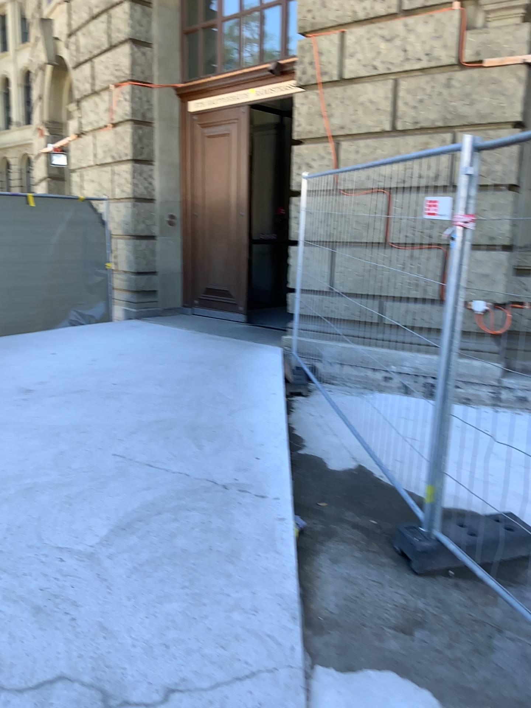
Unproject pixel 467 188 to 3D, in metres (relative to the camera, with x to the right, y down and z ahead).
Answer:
(0.88, -0.72, 2.59)

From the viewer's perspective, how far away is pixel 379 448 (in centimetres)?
439

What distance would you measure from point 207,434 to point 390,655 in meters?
2.17

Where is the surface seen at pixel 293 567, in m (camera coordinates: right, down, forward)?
(0.12, 0.98, 2.69)

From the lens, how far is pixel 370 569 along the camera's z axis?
9.30ft

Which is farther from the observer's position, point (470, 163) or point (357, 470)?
point (357, 470)

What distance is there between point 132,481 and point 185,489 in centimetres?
32

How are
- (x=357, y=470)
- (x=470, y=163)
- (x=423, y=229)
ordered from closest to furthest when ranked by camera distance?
(x=470, y=163), (x=423, y=229), (x=357, y=470)

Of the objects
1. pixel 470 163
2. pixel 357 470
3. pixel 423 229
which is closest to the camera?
pixel 470 163

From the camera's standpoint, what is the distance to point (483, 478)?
12.3 feet

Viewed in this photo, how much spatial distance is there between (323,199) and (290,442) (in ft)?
6.37

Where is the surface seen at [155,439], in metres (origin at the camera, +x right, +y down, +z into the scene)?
(-0.76, 0.60, 4.02)

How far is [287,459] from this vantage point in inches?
162

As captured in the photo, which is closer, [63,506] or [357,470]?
[63,506]

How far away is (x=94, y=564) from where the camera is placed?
262 centimetres

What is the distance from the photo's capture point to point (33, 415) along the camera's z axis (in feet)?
14.5

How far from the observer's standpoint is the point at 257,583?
8.32ft

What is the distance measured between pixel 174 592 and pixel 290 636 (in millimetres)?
526

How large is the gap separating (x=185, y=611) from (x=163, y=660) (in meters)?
0.27

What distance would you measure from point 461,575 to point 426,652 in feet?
2.05

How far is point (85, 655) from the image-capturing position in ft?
6.88

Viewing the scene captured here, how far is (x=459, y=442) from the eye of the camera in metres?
4.34
